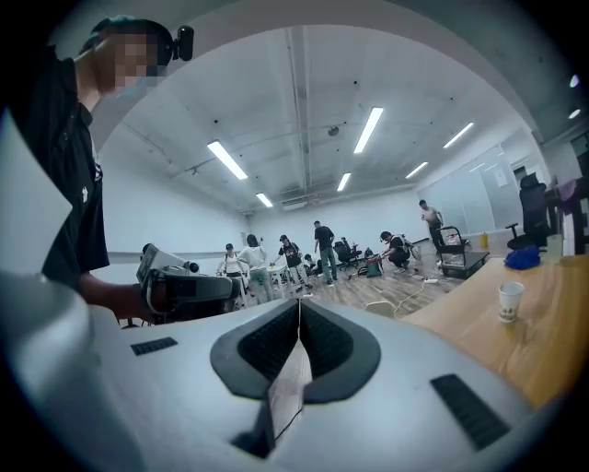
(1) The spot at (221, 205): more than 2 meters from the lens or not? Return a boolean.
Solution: True
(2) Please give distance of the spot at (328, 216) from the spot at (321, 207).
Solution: 0.46 meters
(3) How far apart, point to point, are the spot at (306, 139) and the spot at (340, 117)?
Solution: 0.96 meters
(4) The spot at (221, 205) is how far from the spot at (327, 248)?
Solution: 3.67 meters
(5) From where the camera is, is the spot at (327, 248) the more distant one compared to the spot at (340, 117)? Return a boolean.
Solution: True
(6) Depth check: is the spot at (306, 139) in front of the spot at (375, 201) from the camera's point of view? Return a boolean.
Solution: True
